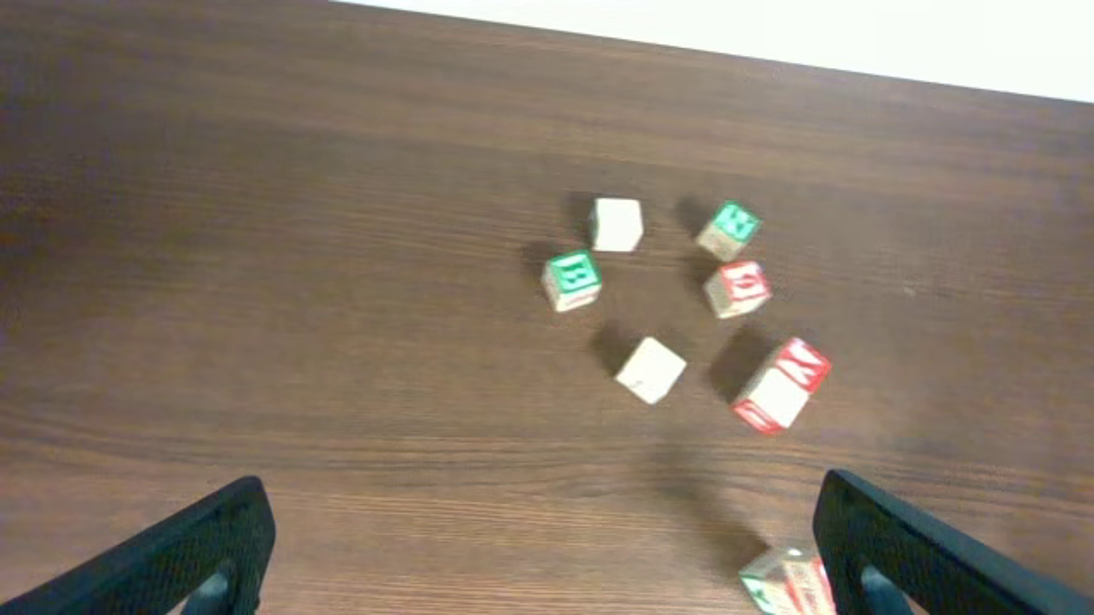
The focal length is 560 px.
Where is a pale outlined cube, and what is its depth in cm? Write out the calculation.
Location: (571, 274)
Edges: (563, 255), (580, 306)
Size in the image = √((580 - 563)² + (306 - 255)²) = 54 px
Physical size ≈ 3.9 cm
Depth = focal length · physical size / size in the image = 560 · 3.9 / 54 = 40.4 cm
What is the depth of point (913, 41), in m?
0.534
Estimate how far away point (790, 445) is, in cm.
39.9
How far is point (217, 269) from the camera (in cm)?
39.4
